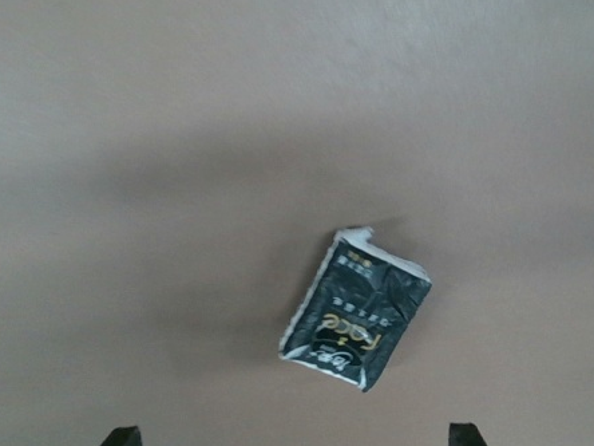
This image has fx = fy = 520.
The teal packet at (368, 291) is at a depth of 266 millimetres.
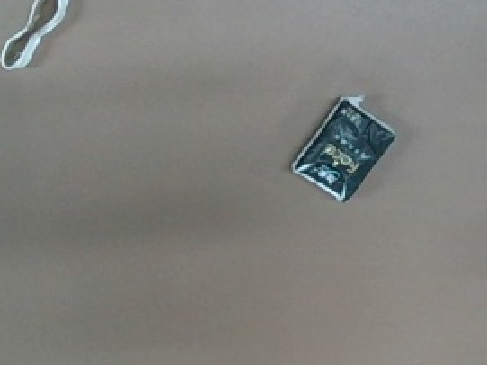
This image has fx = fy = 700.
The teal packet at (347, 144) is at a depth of 578 millimetres.
